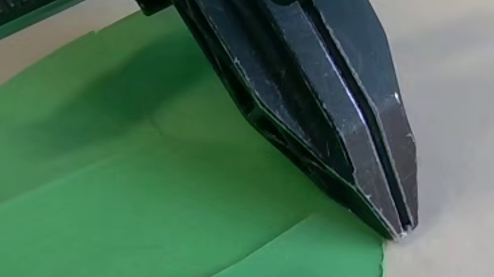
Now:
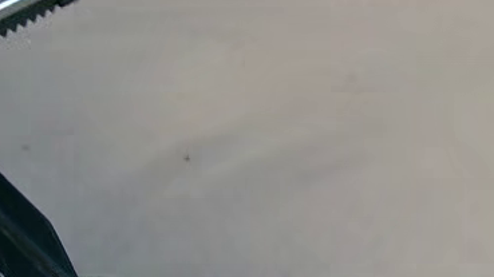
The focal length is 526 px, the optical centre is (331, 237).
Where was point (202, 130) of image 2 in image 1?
hidden
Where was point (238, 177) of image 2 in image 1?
hidden
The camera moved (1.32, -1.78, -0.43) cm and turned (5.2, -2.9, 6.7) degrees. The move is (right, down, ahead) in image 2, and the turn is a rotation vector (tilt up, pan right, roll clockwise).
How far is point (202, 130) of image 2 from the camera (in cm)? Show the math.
Same point in image 1: hidden, so can't triangulate
Estimated depth: about 15.8 cm
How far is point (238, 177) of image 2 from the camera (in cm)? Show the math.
Same point in image 1: hidden, so can't triangulate
Estimated depth: about 14.7 cm
